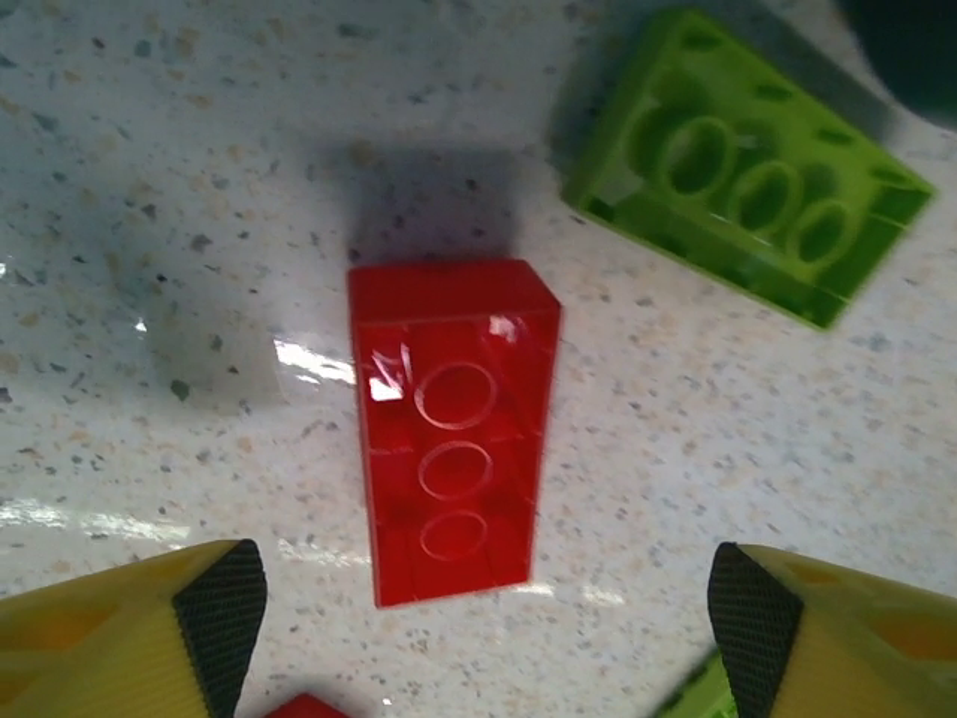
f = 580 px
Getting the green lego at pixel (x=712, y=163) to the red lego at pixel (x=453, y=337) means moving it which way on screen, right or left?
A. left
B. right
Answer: A. left
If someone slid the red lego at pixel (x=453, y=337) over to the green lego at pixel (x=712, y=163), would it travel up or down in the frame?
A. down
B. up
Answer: B. up
